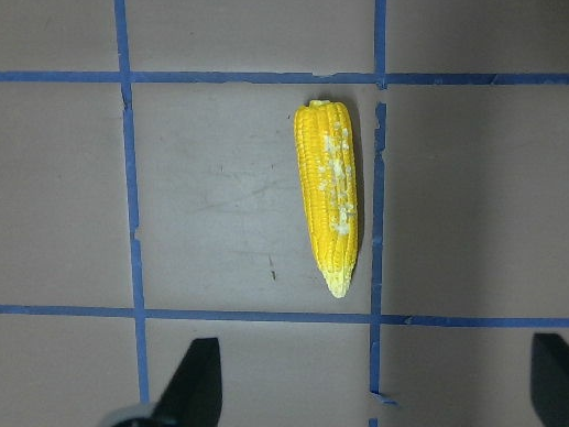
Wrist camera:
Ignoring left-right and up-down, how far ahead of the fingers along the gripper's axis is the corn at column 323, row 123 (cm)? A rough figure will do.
30
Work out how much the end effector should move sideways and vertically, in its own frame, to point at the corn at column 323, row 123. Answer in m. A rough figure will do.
left: 0.02, up: 0.06
